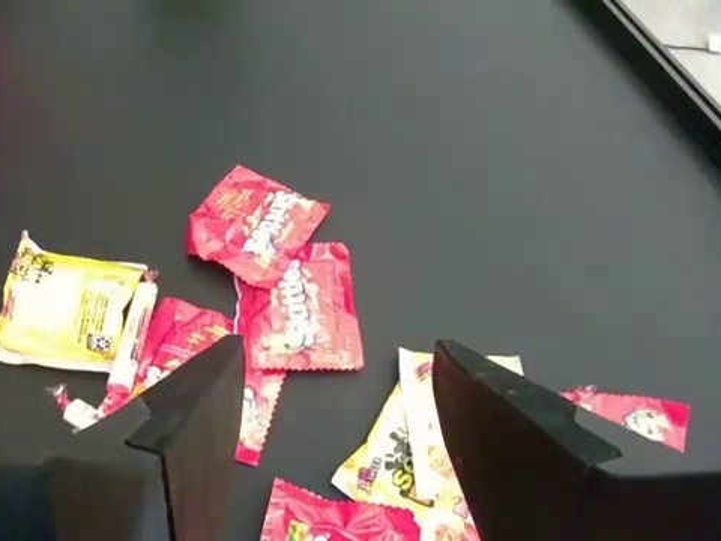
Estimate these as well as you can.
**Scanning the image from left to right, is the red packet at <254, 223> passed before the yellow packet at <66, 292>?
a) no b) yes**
a)

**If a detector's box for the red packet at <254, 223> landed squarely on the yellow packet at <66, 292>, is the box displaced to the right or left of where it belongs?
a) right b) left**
b)

